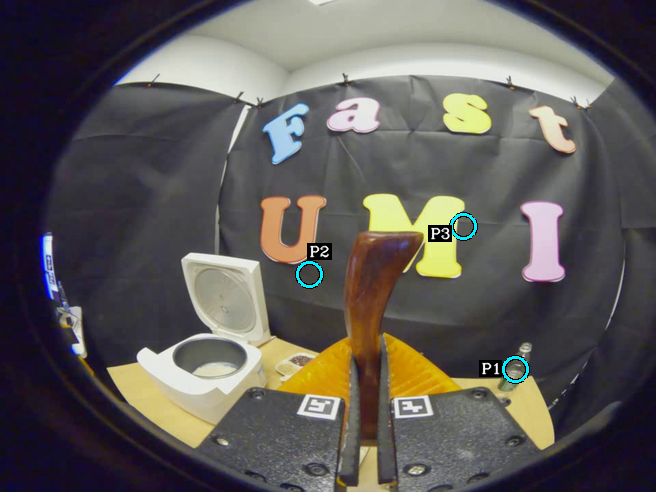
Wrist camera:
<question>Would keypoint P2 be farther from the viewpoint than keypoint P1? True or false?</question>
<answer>true</answer>
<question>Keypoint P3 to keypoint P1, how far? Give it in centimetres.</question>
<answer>53.7</answer>
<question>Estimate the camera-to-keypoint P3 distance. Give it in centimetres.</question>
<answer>62.1</answer>
